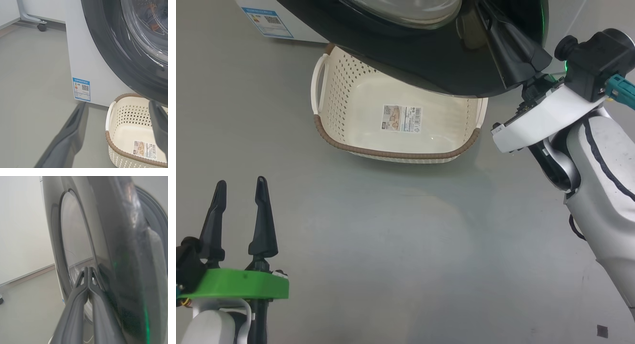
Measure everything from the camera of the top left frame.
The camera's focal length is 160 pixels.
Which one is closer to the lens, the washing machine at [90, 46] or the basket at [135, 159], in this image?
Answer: basket
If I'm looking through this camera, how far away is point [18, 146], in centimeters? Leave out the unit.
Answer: 51.7
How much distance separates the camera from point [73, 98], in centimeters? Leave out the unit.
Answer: 64.8
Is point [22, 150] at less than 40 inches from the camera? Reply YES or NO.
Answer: YES
